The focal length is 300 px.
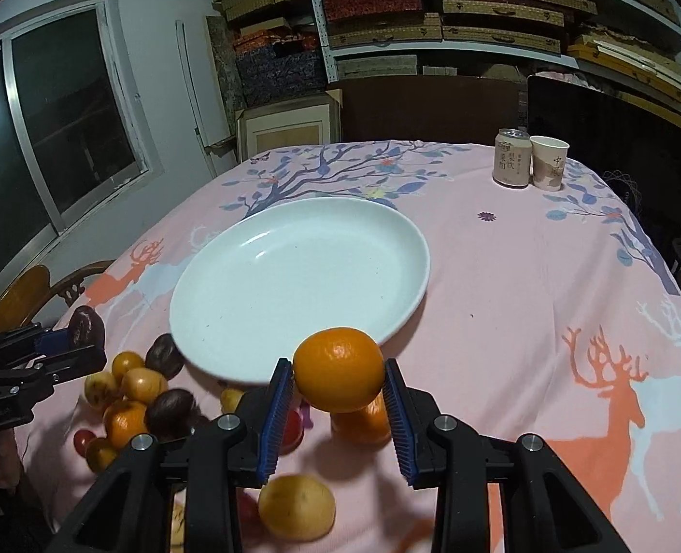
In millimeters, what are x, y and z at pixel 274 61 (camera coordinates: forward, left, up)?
(1328, 366, 1220)

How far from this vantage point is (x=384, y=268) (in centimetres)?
29.1

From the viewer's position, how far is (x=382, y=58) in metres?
1.120

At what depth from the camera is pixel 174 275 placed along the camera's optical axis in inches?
13.80

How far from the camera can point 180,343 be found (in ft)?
0.726

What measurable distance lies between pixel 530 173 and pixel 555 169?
69mm

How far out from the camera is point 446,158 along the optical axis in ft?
1.728

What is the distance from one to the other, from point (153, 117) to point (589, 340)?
1691mm

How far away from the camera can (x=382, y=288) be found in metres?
0.271

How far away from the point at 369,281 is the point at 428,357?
9.7 cm

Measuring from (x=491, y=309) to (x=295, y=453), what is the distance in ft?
0.649

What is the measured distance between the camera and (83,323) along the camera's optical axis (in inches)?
5.48

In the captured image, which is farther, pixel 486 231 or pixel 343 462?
pixel 486 231

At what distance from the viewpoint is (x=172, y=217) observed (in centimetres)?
51.2

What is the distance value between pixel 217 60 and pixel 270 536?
1949 millimetres

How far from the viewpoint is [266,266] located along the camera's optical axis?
0.329 metres

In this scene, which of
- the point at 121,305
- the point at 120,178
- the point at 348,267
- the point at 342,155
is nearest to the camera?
the point at 348,267

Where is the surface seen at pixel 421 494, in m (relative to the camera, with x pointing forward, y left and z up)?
(0.136, -0.049, -0.128)

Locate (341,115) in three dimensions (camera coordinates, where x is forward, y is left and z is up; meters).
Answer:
(1.317, -0.007, 0.796)

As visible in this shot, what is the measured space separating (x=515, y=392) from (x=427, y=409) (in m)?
0.130

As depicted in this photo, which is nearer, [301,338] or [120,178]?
[301,338]

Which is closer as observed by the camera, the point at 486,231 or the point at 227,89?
the point at 486,231

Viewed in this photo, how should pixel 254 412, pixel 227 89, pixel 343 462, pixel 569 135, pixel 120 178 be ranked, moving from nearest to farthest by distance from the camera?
pixel 254 412
pixel 343 462
pixel 569 135
pixel 120 178
pixel 227 89
